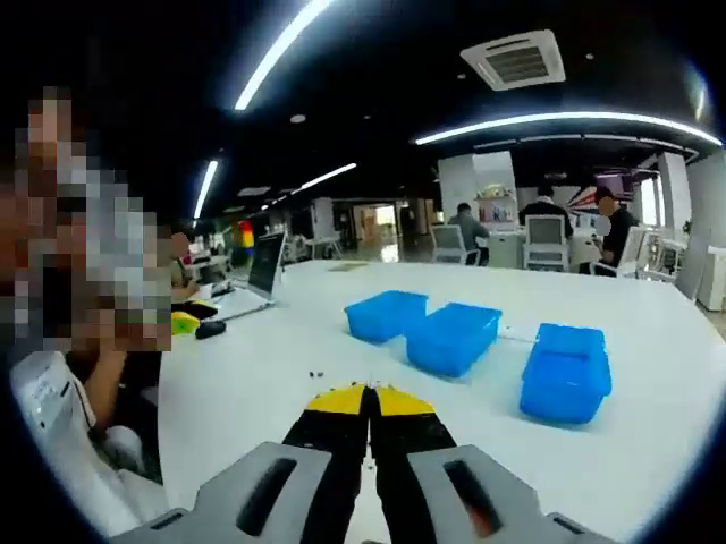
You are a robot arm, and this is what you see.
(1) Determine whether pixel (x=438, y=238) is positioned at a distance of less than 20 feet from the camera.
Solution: Yes.
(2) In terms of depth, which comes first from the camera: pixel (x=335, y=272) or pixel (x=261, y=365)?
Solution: Pixel (x=261, y=365).
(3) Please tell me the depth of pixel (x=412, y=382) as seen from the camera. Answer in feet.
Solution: 1.1 feet.
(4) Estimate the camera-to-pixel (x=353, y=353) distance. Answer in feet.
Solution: 1.4 feet.
